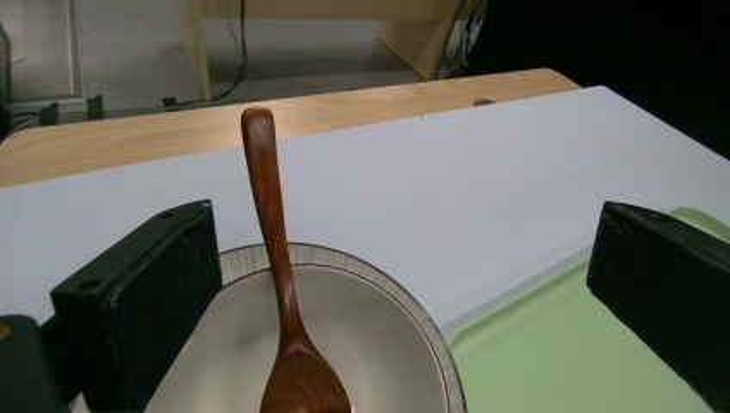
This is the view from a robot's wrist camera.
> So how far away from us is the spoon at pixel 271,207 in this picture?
0.175 m
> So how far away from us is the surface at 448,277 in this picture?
0.288 m
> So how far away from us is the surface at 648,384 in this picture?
0.254 m
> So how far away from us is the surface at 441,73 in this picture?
1.953 m
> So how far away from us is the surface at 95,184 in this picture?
0.284 m
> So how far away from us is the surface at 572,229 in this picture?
0.356 m
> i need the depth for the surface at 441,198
0.351 m
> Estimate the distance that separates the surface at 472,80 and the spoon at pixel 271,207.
0.521 m
